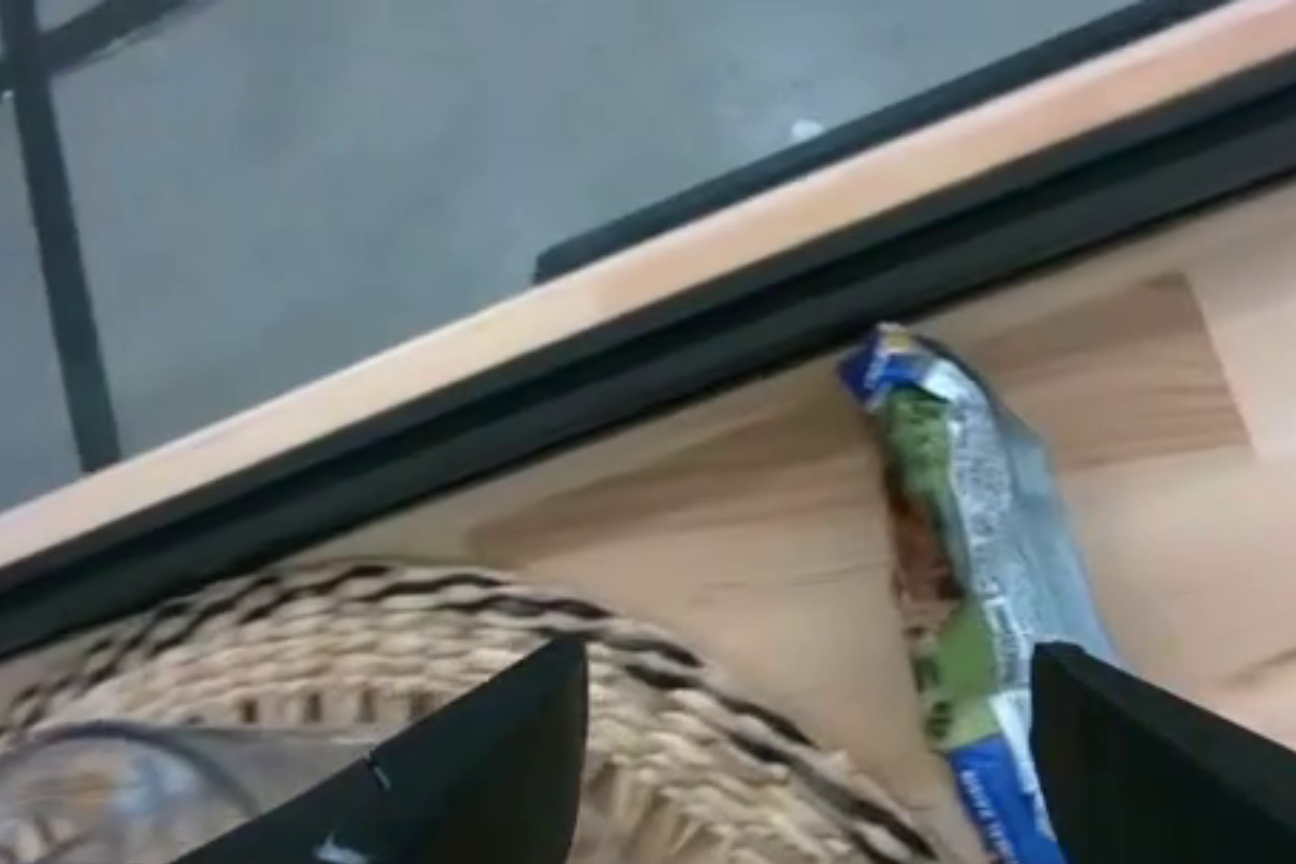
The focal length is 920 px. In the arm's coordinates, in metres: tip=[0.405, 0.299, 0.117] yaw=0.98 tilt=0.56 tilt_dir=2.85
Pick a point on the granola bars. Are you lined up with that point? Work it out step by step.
Granola bars: at (973, 615)
Where the gripper would land: (851, 688)
Error right in the image ≈ 0.025 m
Error up in the image ≈ 0.013 m
Image right, in the arm's axes = (cos(yaw), sin(yaw)) = (cos(0.98), sin(0.98)) = (0.557, 0.830)
Image up, in the arm's axes = (-sin(yaw), cos(yaw)) = (-0.830, 0.557)
Move = error right * image right + error up * image up = 0.025 * (0.557, 0.830) + 0.013 * (-0.830, 0.557) = (0.003, 0.028) m
New position = tip + move = (0.405, 0.299) + (0.003, 0.028) = (0.408, 0.327) m
Length of the move = sqrt(0.003^2 + 0.028^2) = 0.028 m
Lined up (within 0.02 m)? 0.028 >= 0.02, so no
